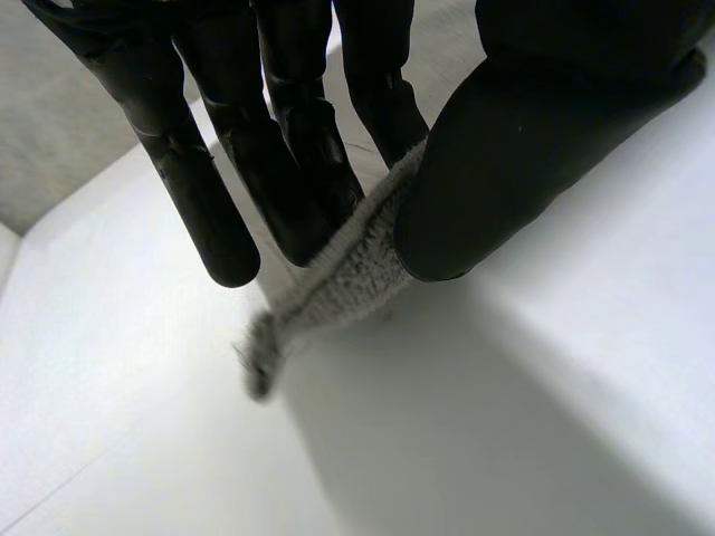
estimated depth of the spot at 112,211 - 513 millimeters
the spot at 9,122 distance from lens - 570 millimeters
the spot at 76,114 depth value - 597 millimeters
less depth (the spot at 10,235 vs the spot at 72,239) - the spot at 72,239
